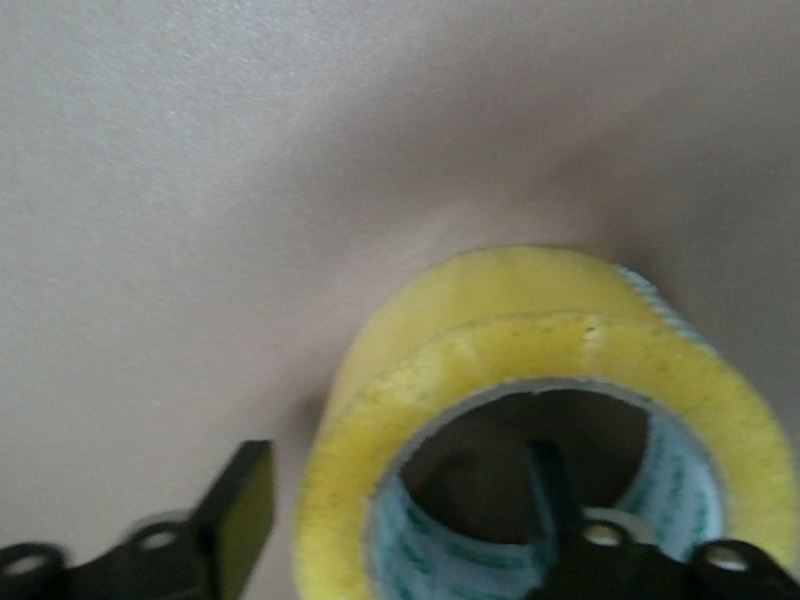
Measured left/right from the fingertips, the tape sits 2 cm to the right.
